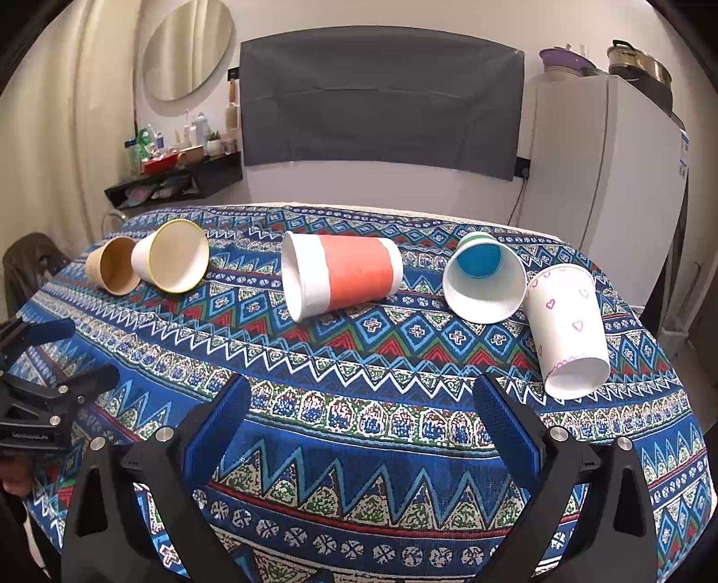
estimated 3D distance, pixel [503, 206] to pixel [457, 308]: 1.047 m
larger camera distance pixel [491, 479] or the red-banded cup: the red-banded cup
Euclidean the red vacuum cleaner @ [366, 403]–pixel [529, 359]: not in this picture
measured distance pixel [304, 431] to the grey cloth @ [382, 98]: 1.115 m
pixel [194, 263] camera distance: 0.262 m
